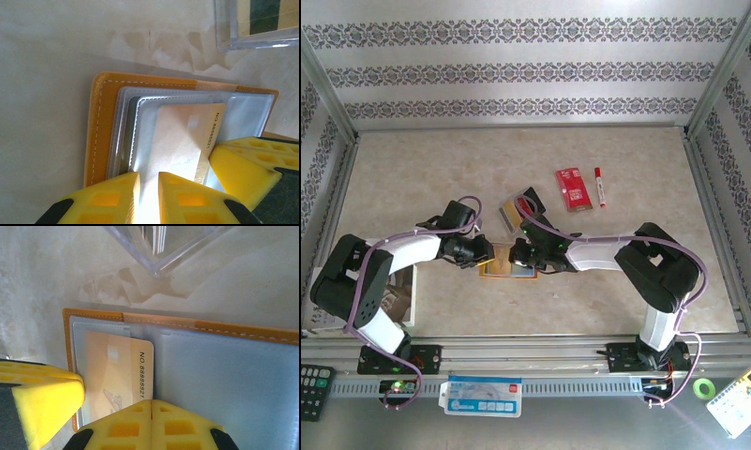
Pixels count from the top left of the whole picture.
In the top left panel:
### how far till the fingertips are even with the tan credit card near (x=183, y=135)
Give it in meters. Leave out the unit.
0.017

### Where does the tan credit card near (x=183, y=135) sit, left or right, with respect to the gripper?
right

